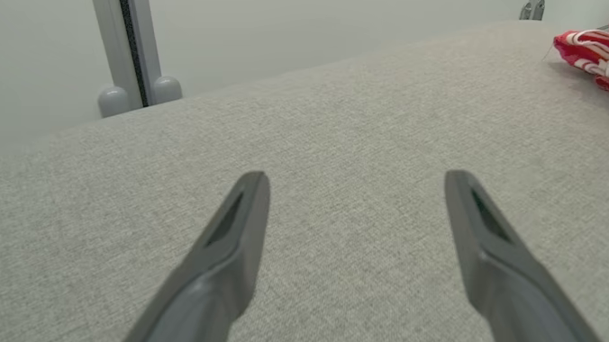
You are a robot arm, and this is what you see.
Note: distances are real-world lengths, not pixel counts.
(1) Between point (437, 136) and point (52, 39), what's the distance?
Solution: Estimated: 52.2 centimeters.
(2) depth from camera for point (6, 185)
Solution: Around 26.8 centimeters.
(3) is point (52, 39) further away than 100 centimeters from cam
Solution: no
